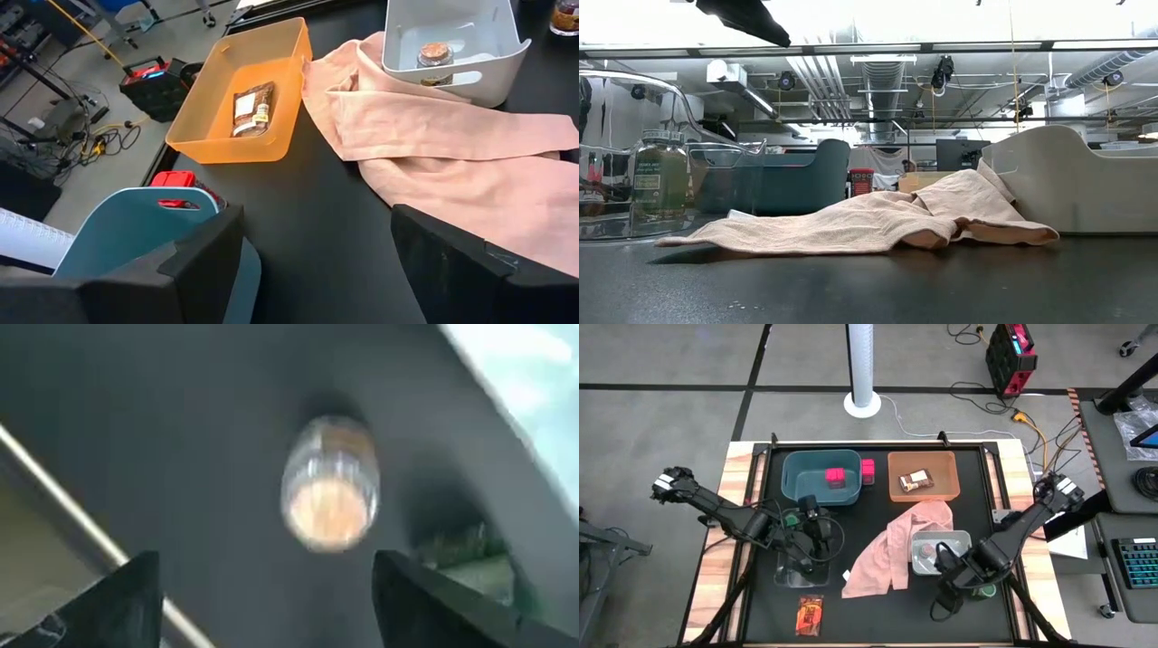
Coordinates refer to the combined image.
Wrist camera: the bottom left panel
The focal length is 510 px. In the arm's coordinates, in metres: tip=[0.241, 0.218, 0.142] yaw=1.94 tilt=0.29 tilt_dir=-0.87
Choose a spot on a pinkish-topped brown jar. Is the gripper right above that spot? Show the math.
Pinkish-topped brown jar: at (330, 501)
Going straight down, the gripper lands at: (339, 394)
Error right in the picture ~ 0.004 m
Error up in the picture ~ -0.023 m
Picture right, in the arm's axes = (cos(yaw), sin(yaw)) = (cos(1.94), sin(1.94)) = (-0.361, 0.933)
Picture up, in the arm's axes = (-sin(yaw), cos(yaw)) = (-0.933, -0.361)
Move = error right * picture right + error up * picture up = 0.004 * (-0.361, 0.933) + (-0.023) * (-0.933, -0.361) = (0.020, 0.012) m
Target = tip + move = (0.241, 0.218) + (0.020, 0.012) = (0.261, 0.230) m
Distance to move = sqrt(0.020**2 + 0.012**2) = 0.023 m
Lined up (within 0.02 m)? 0.023 >= 0.02, so no
